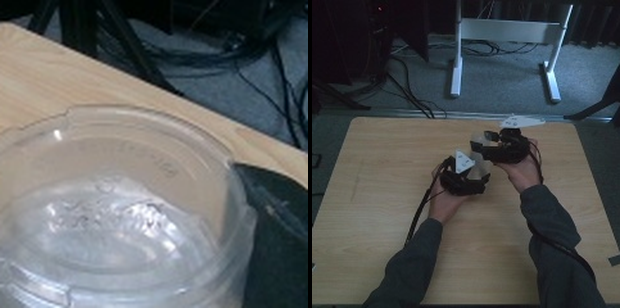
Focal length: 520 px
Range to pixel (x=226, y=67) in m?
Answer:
Close to 1.66 meters.
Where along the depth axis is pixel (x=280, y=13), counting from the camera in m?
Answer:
It's 1.67 meters away.
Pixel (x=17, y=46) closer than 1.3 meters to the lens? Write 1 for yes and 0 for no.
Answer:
1
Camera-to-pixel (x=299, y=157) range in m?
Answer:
0.41 meters from the camera.
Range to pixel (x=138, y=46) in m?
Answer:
Roughly 1.51 meters.
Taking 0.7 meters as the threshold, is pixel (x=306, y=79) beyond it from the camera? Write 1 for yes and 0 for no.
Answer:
1
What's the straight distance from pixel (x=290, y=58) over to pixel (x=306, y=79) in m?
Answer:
They're about 0.12 meters apart.
